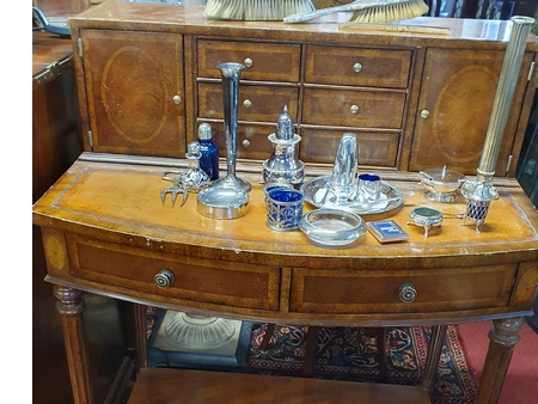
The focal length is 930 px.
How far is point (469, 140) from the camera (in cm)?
158.0
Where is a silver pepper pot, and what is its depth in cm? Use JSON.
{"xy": [283, 154], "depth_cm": 150.6}
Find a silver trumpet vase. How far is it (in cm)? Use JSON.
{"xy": [231, 184], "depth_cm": 149.4}
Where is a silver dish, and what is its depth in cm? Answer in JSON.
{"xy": [356, 207], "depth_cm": 148.0}
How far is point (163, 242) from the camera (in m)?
1.367
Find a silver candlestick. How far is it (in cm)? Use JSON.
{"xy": [496, 127], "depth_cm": 142.6}
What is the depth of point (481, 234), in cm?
143.0
